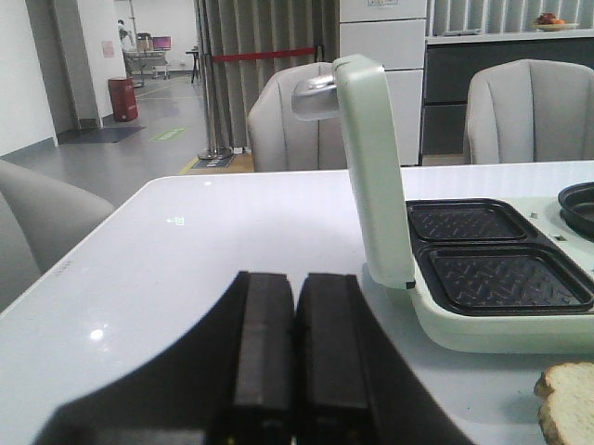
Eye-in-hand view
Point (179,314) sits 472 mm from the camera.
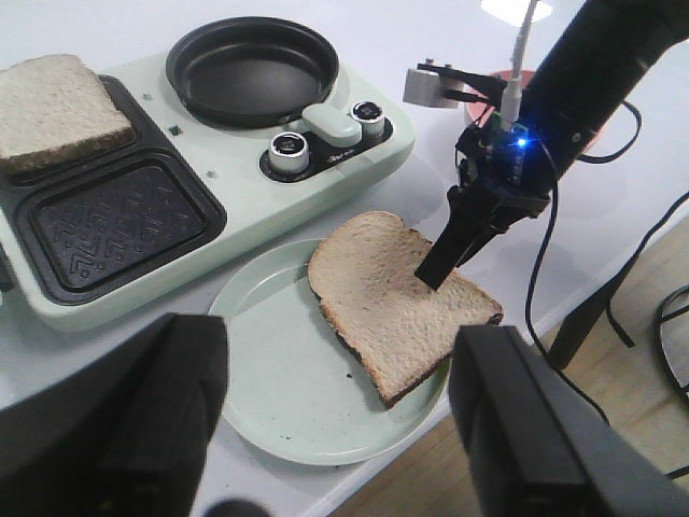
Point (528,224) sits 501 mm from the camera.
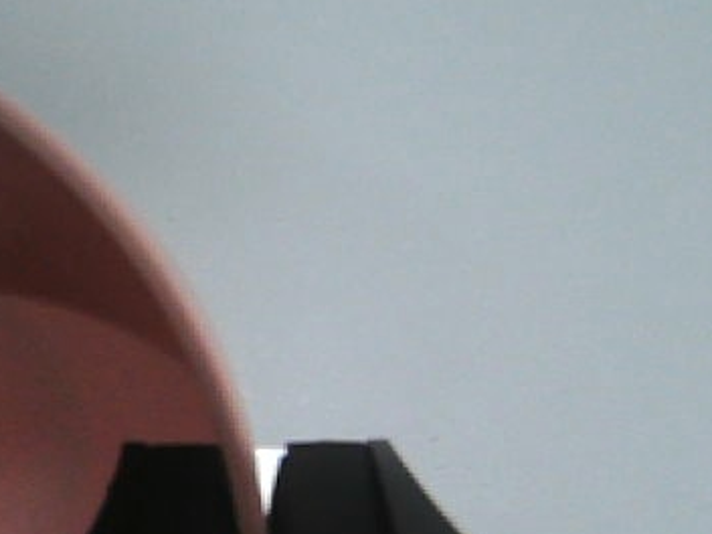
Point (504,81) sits 324 mm from the camera.
